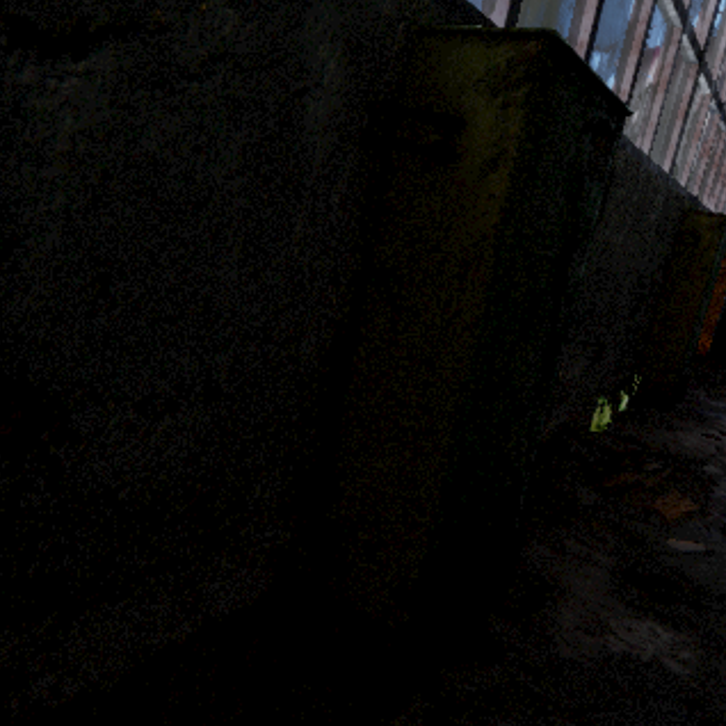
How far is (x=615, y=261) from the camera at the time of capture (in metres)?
6.61

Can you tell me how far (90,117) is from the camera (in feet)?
4.88

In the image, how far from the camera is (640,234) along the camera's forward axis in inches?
287

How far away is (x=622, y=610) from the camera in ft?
13.4

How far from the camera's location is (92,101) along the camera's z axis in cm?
148

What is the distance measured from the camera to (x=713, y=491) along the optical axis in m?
6.53
